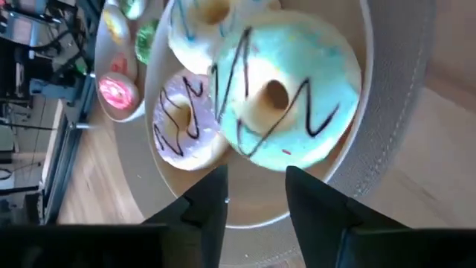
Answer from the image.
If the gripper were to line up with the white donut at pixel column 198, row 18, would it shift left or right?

left

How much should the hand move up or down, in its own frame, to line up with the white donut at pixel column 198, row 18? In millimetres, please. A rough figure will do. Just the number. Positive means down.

-75

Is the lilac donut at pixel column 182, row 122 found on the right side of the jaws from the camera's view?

no

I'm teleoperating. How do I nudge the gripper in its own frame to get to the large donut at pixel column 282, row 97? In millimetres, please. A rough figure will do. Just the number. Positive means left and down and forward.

-13, -31, 31

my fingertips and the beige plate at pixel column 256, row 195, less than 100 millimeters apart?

yes

